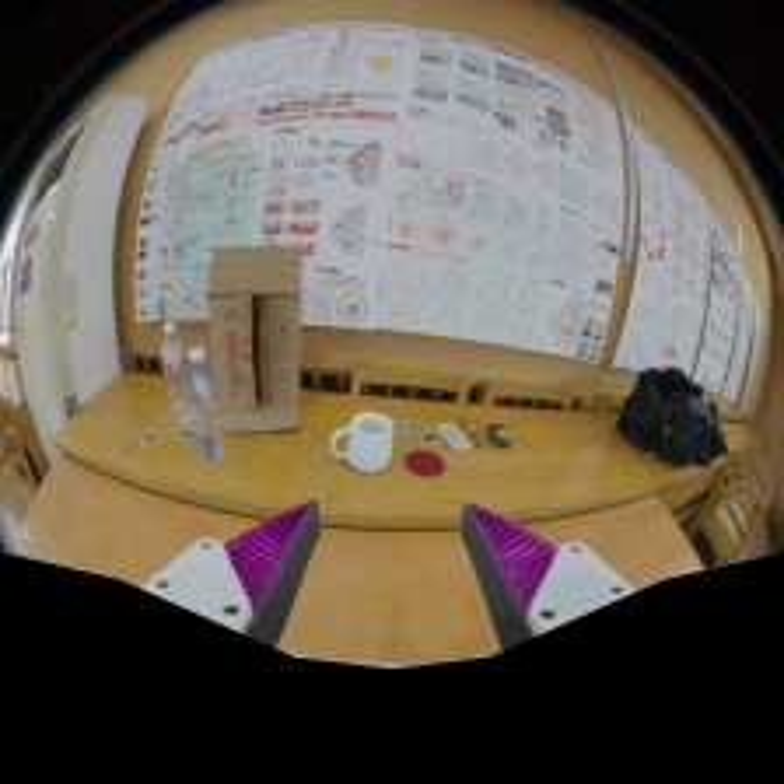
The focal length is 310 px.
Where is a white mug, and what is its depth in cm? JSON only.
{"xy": [365, 442], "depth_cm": 55.7}
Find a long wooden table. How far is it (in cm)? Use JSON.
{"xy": [386, 491], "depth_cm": 55.5}
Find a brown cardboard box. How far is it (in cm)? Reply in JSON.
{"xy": [253, 334], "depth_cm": 68.3}
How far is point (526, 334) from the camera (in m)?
0.885
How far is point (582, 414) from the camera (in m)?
0.984
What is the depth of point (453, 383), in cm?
92.6
